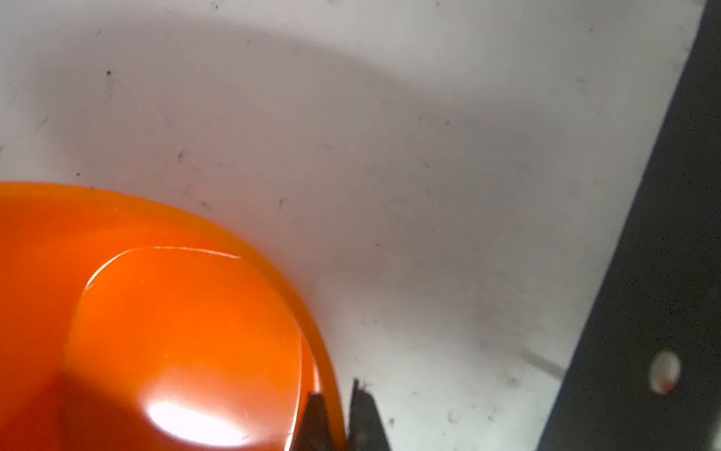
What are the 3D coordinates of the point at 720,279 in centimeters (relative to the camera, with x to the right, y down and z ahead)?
(7.2, 0.9, 10.2)

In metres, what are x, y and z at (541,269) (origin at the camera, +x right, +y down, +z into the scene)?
(0.059, 0.012, 0.166)

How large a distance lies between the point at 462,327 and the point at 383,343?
2.6 cm

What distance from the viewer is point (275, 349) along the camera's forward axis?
0.521 feet

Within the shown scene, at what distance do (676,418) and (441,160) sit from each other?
0.292 feet

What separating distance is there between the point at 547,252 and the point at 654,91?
2.53 inches

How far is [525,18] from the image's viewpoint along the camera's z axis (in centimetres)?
16.1

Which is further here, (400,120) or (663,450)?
(400,120)

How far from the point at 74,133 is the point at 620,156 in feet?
0.61

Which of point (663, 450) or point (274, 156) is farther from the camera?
point (274, 156)

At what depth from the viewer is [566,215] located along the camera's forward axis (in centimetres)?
16.5

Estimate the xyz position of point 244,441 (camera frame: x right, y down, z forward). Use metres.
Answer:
(-0.037, 0.062, 0.162)

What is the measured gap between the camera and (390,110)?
0.531ft

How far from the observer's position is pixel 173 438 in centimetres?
16.2

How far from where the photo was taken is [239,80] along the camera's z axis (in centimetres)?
16.0

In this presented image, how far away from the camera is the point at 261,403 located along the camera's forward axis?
16.1 centimetres

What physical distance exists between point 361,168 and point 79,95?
10.1 centimetres

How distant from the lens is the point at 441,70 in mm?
162

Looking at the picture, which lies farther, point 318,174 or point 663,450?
point 318,174

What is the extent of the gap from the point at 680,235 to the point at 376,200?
8.4cm

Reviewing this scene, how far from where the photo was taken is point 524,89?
0.16 m
